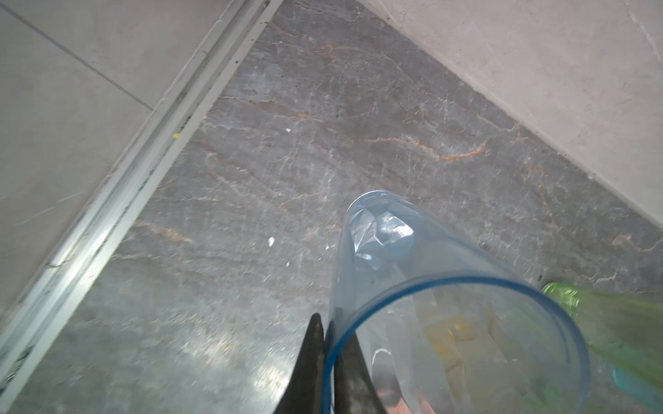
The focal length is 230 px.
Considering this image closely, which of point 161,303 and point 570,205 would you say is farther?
point 570,205

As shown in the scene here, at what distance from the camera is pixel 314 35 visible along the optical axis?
31.7 centimetres

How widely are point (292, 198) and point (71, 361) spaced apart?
296 mm

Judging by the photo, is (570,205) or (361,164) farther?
(570,205)

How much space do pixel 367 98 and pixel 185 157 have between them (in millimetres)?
247

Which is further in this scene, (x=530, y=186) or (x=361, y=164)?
(x=530, y=186)

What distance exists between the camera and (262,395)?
28.1cm

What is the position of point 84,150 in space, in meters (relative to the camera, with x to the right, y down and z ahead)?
(-0.290, -0.050, 0.271)

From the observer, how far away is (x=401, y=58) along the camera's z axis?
33.1cm

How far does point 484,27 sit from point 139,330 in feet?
1.773

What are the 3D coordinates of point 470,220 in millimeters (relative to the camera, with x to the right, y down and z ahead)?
(197, 32, 329)

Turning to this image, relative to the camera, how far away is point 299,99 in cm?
30.9

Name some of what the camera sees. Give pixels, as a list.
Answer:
- blue glass (430,304)

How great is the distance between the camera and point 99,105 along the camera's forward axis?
0.850ft

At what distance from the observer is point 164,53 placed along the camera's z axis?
298 mm

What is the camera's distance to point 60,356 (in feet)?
0.845

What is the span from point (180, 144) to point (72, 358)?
25.2cm

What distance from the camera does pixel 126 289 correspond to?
270 millimetres
